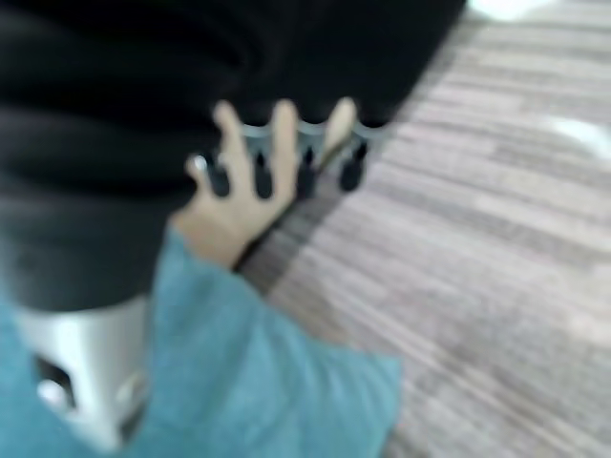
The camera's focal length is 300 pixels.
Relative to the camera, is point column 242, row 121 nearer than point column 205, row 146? Nope.
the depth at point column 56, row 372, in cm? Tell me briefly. Somewhere near 6.6 cm.
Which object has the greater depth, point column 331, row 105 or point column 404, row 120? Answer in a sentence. That's point column 404, row 120.
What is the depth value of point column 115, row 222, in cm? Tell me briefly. Looks like 5.7 cm.
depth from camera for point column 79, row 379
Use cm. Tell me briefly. 6.8 cm, roughly.
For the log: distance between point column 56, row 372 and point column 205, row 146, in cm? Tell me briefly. approx 5.9 cm
